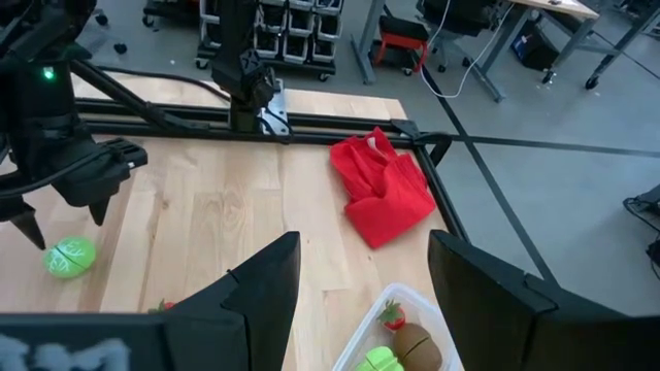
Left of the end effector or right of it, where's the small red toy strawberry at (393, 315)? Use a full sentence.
In this image, the small red toy strawberry at (393, 315) sits on the gripper's right.
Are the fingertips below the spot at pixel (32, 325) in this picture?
No.
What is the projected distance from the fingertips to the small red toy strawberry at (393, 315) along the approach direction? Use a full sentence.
Measured along the approach axis, the fingertips are short of the small red toy strawberry at (393, 315) by 27 centimetres.
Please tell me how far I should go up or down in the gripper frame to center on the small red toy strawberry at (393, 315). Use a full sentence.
The up/down offset of the small red toy strawberry at (393, 315) from the tool axis, in the end effector's frame, is 27 centimetres down.
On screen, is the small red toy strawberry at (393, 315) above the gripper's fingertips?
No.
